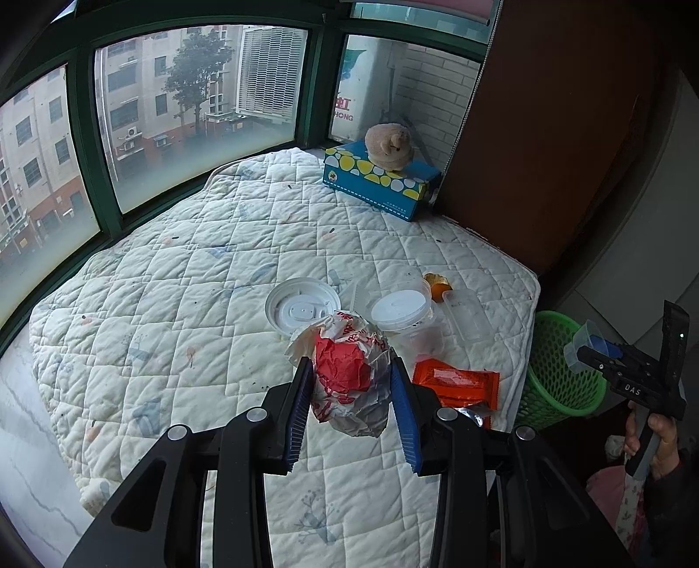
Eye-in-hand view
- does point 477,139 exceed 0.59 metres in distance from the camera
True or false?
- False
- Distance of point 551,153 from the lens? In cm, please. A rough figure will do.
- 34 centimetres
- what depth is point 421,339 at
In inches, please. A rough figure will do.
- 12 inches
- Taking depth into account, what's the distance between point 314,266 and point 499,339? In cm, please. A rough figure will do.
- 31 centimetres
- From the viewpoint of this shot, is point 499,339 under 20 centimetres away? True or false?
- False
